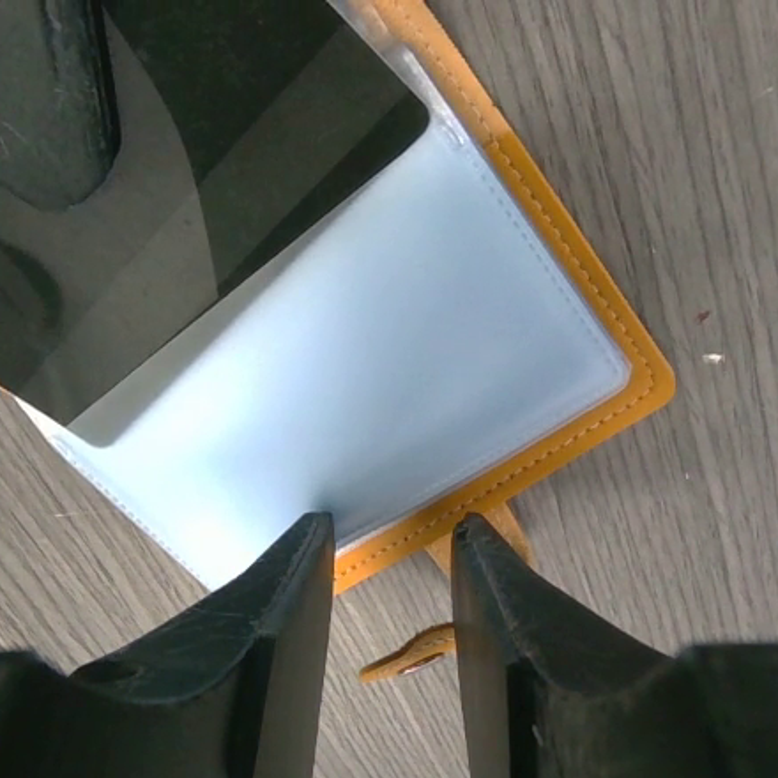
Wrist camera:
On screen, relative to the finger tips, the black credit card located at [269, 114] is higher.
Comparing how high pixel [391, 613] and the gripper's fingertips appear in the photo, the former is lower.
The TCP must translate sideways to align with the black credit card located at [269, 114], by 1.6 cm to the left.
